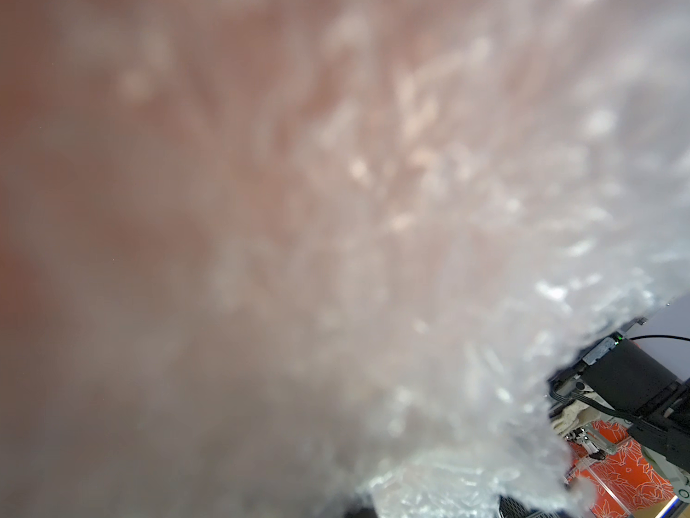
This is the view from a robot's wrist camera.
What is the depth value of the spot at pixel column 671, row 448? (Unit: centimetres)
29.2
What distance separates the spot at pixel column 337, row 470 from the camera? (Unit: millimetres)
73
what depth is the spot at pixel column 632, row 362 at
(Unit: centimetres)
33.8
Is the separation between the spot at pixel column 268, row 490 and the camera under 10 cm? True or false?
true
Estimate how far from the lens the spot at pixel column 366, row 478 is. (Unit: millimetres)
74
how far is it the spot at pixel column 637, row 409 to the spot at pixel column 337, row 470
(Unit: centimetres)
39.9
